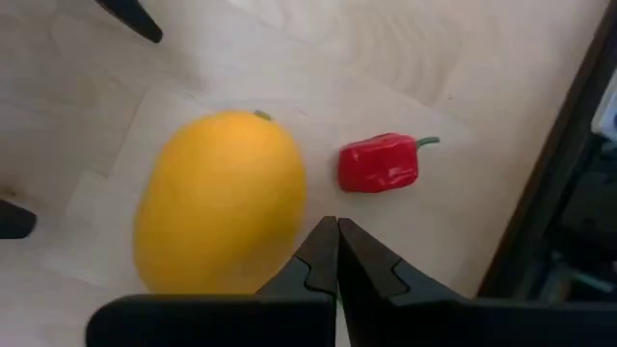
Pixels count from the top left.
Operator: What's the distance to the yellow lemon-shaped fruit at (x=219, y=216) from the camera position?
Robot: It's about 10.2 centimetres away.
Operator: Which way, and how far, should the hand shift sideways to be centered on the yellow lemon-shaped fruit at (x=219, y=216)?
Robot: Looks like 4.0 centimetres left.
